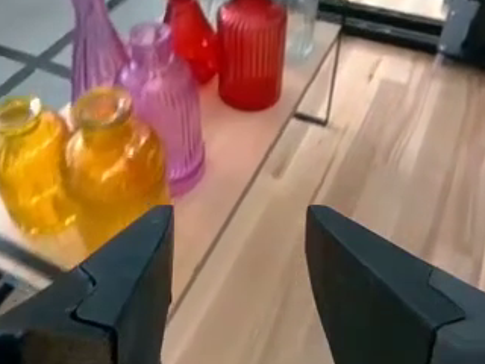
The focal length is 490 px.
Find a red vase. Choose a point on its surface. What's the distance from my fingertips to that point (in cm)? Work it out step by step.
Where the fingertips would meet: at (247, 228), depth ≈ 11.0 cm
Red vase: at (250, 15), depth ≈ 39.3 cm
Ahead = object depth − fingertip depth = 39.3 − 11.0 = 28.3 cm
Right of the fingertips ≈ 2.9 cm
Down from the fingertips ≈ -12.0 cm
Straight-line distance = √(ahead² + right² + down²) = √(28.3² + 2.9² + (-12.0)²) = 30.9 cm
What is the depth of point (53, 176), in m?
0.33
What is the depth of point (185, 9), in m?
0.43
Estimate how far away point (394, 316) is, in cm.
6.8
